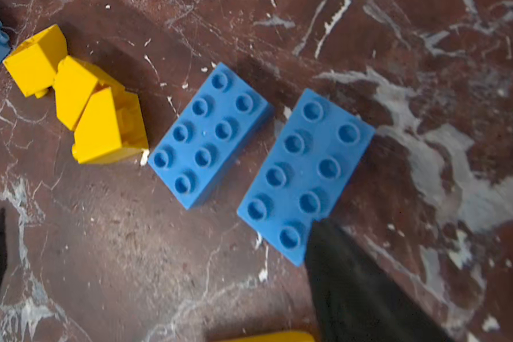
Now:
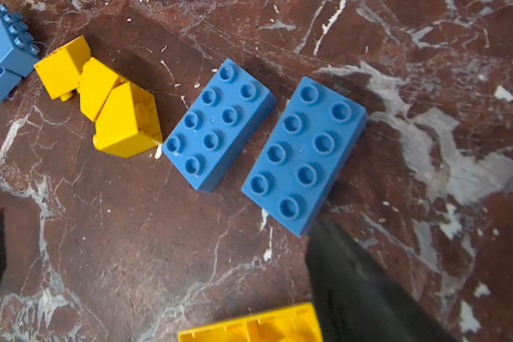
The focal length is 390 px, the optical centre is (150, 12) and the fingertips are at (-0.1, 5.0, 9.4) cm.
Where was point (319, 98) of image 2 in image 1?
[324, 116]
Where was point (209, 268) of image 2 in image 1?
[201, 286]
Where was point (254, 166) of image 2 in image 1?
[251, 186]
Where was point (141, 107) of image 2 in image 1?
[124, 112]
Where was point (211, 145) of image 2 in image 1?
[203, 162]
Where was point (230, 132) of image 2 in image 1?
[224, 148]
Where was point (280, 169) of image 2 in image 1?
[280, 194]
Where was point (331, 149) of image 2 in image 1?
[337, 174]
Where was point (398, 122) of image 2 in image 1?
[407, 138]
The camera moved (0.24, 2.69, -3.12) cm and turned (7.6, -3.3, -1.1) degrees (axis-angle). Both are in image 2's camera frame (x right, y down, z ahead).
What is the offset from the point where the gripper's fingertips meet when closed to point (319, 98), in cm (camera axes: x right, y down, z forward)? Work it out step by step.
Match in image 1: (324, 116)
Lens distortion: small
With the camera's turn undone = (324, 116) rotated by (-7.6, 3.3, 1.1) degrees = (358, 182)
Disparity in y = 182 − 98 = 84 px
Pixels from centre = 182 − 12 = 170 px
Depth = (focal length × move down − pixels from centre × move ahead) / disparity = (390 × 2.69 − 170 × (-3.12)) / 84 = (1049.1 − (-530.4)) / 84 = 1579.5 / 84 = 18.8 cm
Right of the camera ≈ 8.2 cm
Down from the camera ≈ 3.9 cm
Offset = (right, down, depth) − fingertips = (8.2, 3.9, 18.8) − (-0.1, 5.0, 9.4) = (8.3, -1.1, 9.4) cm
If I closed now, would that point be between the fingertips? no
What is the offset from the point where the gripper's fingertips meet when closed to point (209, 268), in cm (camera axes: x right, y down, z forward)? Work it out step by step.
Match in image 1: (201, 286)
Lens distortion: small
With the camera's turn undone = (201, 286) rotated by (-7.6, 3.3, 1.1) degrees = (225, 376)
Disparity in y = 376 − 268 = 108 px
Pixels from centre = 376 − 12 = 364 px
Depth = (focal length × move down − pixels from centre × move ahead) / disparity = (390 × 2.69 − 364 × (-3.12)) / 108 = (1049.1 − (-1135.68)) / 108 = 2184.78 / 108 = 20.2 cm
Right of the camera ≈ 3.1 cm
Down from the camera ≈ 12.4 cm
Offset = (right, down, depth) − fingertips = (3.1, 12.4, 20.2) − (-0.1, 5.0, 9.4) = (3.2, 7.4, 10.8) cm
If I closed now, would that point be between the fingertips? no
